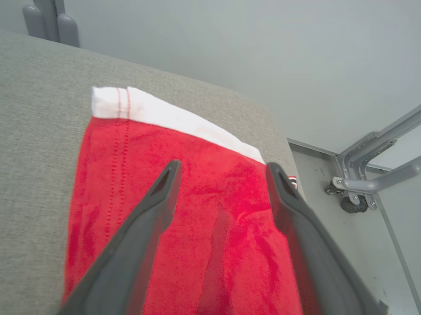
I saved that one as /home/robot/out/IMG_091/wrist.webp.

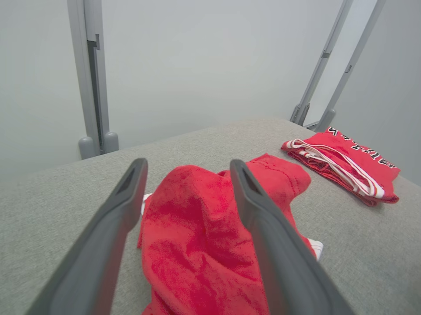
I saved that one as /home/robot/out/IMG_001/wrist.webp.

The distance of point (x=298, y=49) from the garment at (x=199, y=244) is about 99 centimetres.
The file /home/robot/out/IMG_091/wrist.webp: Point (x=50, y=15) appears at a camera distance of 47 centimetres.
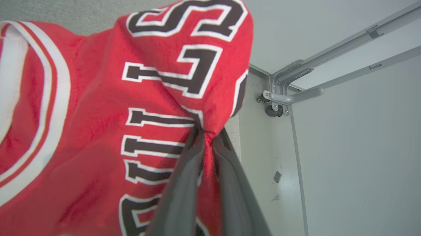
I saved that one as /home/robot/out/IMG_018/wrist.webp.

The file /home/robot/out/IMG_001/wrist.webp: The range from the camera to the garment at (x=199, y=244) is 17 centimetres.
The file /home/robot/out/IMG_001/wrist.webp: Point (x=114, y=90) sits 54 centimetres from the camera.
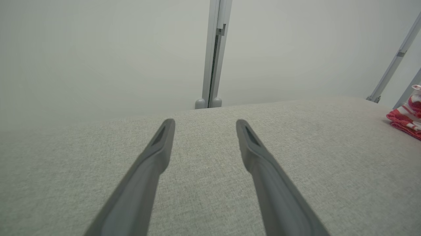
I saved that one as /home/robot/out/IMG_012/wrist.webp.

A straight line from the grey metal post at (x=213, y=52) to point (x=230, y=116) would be 34 centimetres long.
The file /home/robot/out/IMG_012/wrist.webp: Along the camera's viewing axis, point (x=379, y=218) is 14 centimetres out.
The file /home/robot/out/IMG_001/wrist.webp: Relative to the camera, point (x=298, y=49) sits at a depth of 92 centimetres.
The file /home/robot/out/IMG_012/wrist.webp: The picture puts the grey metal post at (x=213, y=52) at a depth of 55 centimetres.
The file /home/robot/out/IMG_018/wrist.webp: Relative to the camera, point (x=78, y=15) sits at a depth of 17 centimetres.
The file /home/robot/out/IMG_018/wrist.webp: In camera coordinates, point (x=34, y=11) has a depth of 15 centimetres.
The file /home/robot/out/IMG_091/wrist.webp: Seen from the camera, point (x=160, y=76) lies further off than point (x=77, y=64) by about 4 centimetres.
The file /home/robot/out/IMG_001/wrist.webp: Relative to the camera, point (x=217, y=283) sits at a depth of 15 centimetres.
